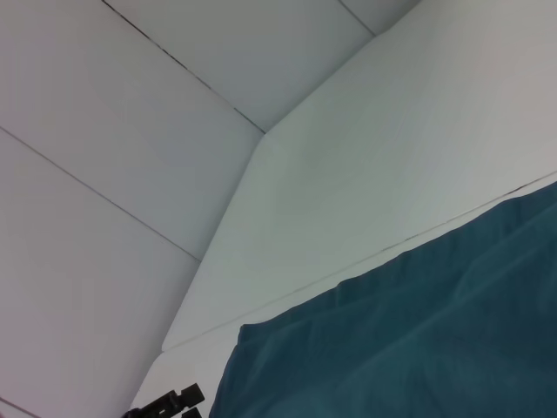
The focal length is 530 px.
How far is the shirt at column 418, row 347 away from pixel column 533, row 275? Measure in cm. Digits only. 10.1
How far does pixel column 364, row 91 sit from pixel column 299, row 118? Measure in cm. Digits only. 27.4
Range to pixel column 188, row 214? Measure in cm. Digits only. 113.3
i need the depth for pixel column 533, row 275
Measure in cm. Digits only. 35.4
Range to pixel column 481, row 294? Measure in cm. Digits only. 38.3
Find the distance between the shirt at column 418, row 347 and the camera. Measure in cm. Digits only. 40.2
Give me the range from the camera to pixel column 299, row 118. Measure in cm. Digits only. 115.6
